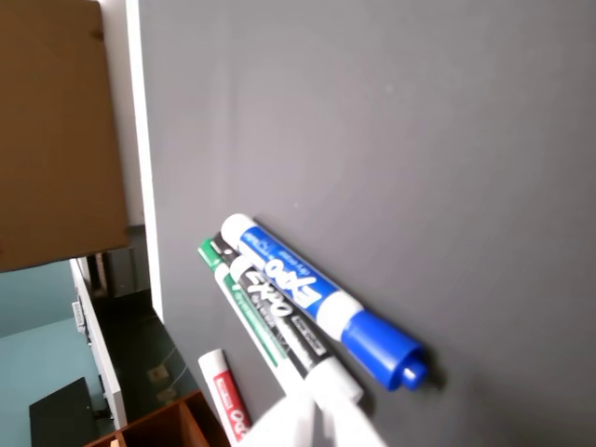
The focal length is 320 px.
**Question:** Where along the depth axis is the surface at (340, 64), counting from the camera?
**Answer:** 115 mm

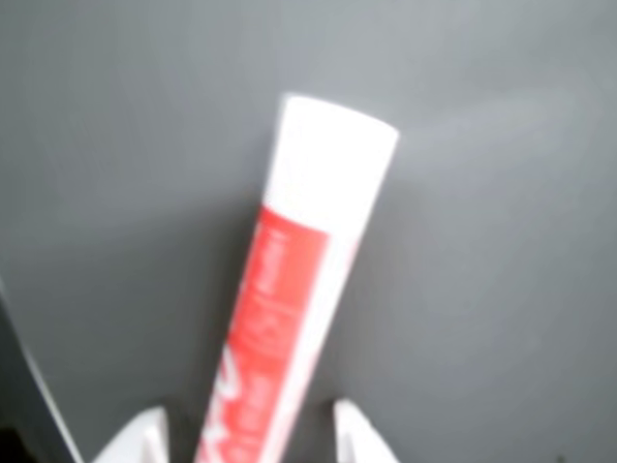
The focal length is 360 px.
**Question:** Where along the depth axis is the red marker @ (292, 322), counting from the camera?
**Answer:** 69 mm

